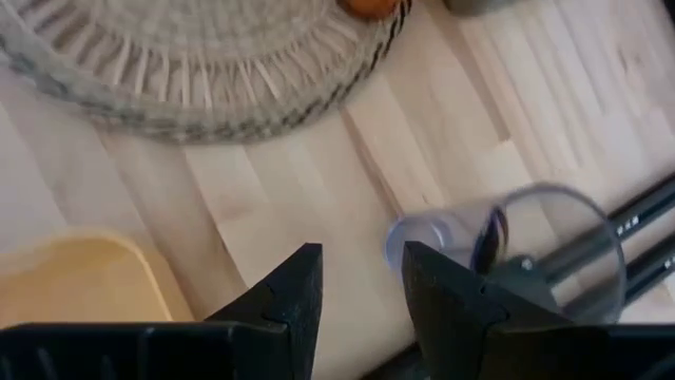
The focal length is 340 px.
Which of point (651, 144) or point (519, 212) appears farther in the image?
point (651, 144)

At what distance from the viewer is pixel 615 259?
0.345 metres

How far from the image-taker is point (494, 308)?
0.062m

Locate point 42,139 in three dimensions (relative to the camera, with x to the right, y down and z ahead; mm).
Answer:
(-213, -38, 247)

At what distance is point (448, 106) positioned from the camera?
317 millimetres

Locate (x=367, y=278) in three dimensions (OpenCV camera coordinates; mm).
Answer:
(28, 74, 293)

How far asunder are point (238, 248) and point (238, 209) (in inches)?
1.22

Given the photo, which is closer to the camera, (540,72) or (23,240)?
(23,240)

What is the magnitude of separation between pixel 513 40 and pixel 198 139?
1.020ft

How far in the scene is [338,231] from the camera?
290 mm

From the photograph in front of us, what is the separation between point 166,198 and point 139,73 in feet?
0.320

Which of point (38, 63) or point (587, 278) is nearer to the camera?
point (38, 63)

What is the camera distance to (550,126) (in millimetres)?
340

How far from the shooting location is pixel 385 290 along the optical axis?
11.66 inches

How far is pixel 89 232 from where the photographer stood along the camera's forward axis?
0.822 ft

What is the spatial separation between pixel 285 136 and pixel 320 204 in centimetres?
6.3

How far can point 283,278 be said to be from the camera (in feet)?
0.253

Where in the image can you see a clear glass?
(506, 248)
